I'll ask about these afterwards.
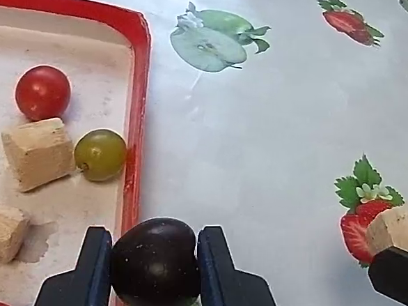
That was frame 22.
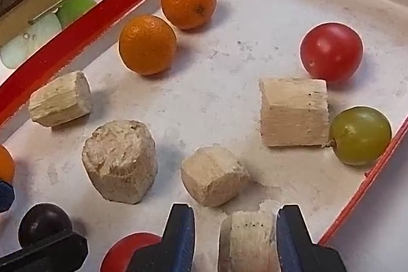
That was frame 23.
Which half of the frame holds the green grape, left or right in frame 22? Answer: left
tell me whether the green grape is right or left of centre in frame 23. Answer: right
